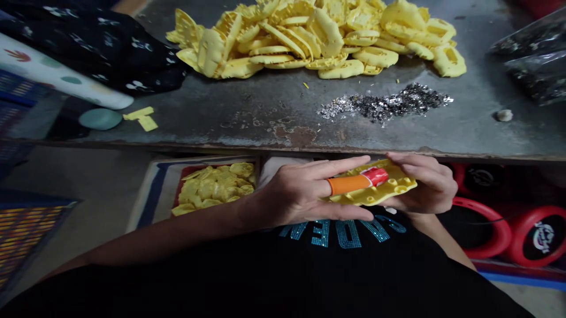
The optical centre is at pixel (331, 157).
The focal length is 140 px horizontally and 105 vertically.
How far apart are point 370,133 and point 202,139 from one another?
37.0cm

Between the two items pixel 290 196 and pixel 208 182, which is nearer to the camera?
pixel 290 196

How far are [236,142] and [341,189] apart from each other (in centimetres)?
29.6

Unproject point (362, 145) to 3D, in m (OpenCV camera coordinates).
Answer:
(0.064, -0.033, 0.298)

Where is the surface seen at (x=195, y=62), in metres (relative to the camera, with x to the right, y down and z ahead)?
(-0.323, -0.298, 0.339)

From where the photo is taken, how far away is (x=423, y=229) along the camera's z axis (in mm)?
206

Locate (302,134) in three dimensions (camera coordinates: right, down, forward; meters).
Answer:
(-0.065, -0.067, 0.312)

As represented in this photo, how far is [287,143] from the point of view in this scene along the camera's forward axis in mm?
305

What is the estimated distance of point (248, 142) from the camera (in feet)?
1.019

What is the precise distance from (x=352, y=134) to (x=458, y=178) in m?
0.642

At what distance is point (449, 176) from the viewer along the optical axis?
0.460ft

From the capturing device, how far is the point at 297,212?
130 millimetres

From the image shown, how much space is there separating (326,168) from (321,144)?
0.165m

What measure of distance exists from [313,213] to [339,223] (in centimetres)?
4.7

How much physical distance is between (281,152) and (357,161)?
0.273 m

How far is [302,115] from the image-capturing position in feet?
1.081

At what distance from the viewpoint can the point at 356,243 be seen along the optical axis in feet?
0.473

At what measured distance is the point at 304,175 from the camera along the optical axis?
13.5 cm

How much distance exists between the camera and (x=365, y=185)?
0.141 m
